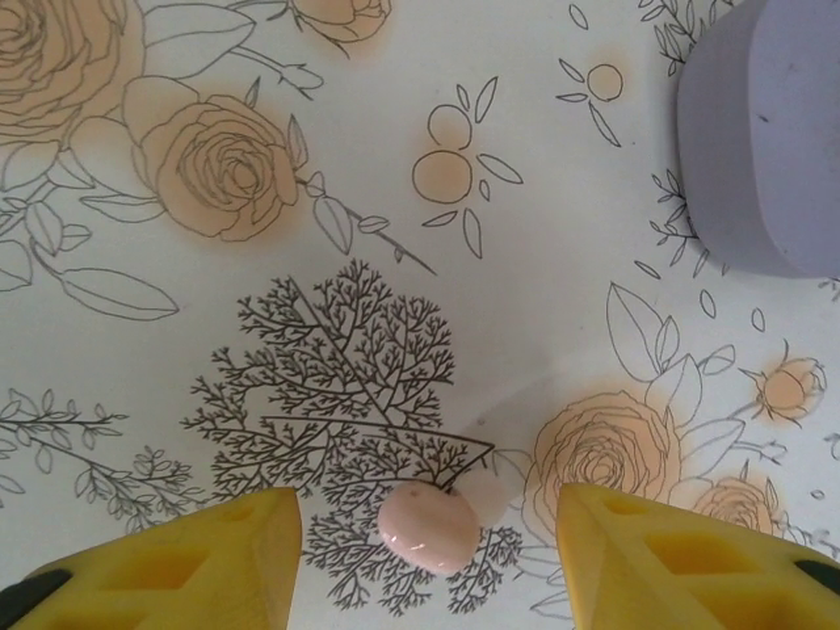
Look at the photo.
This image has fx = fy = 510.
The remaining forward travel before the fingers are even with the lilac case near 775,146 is 2.7 cm.
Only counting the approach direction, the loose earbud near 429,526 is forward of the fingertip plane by 0.6 cm.
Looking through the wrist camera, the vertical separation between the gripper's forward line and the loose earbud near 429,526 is 1.1 cm down.
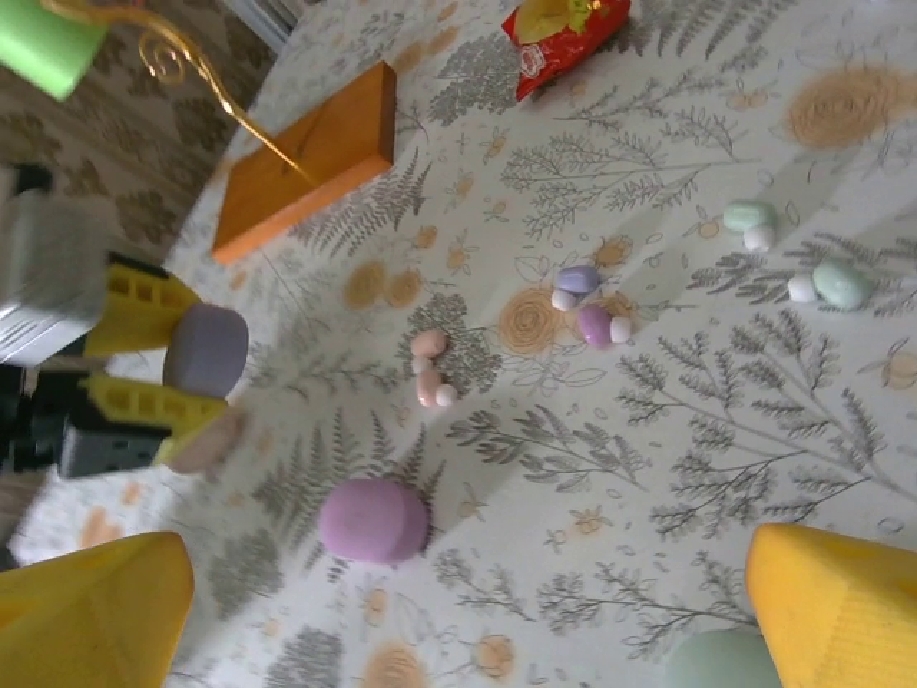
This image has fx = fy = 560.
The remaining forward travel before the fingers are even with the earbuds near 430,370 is 21.0 cm.
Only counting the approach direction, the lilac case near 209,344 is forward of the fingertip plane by 15.2 cm.
